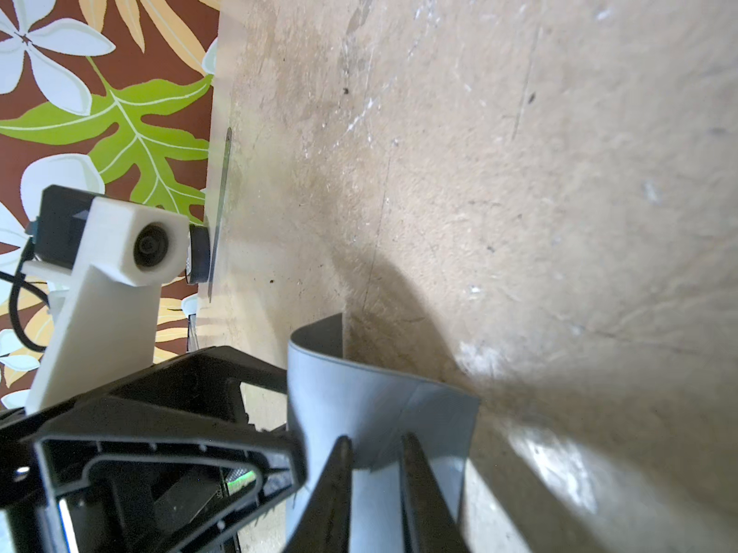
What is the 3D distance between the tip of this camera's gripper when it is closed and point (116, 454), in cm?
8.2

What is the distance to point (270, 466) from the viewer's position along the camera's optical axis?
0.105 metres

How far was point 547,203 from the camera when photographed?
7.7 cm

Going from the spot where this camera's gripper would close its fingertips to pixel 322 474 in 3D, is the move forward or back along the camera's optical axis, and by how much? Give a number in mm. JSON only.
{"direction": "back", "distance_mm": 18}

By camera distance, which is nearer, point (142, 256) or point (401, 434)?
point (401, 434)

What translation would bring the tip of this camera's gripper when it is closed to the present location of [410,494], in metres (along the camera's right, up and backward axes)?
(0.008, 0.004, 0.024)

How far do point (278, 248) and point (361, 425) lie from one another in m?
0.156

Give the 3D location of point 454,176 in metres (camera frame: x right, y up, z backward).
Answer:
(0.028, 0.030, -0.100)

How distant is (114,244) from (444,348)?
0.133m

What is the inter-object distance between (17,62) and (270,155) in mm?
355

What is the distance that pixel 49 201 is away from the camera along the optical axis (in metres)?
0.127

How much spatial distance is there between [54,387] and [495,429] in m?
0.161

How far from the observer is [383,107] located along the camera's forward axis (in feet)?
0.420

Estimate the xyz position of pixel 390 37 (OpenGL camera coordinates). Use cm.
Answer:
(0.9, 8.9, -12.4)

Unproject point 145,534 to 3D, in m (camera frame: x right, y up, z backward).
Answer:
(-0.078, -0.084, -0.110)

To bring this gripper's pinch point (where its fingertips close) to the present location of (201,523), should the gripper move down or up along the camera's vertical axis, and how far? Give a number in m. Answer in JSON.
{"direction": "down", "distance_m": 0.026}

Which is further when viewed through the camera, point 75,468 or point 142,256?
point 142,256

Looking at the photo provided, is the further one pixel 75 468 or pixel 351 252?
pixel 351 252

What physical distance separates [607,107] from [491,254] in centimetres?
4.0

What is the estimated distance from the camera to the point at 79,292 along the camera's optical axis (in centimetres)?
12.3

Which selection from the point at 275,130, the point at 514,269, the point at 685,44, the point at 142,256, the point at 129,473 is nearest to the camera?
the point at 685,44

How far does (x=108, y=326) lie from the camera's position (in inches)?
5.31

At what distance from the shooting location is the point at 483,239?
91 mm

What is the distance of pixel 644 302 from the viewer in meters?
0.062

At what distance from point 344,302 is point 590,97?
115 millimetres

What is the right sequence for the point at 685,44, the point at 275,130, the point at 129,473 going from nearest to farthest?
the point at 685,44 → the point at 129,473 → the point at 275,130

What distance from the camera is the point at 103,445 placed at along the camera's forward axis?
0.100 m
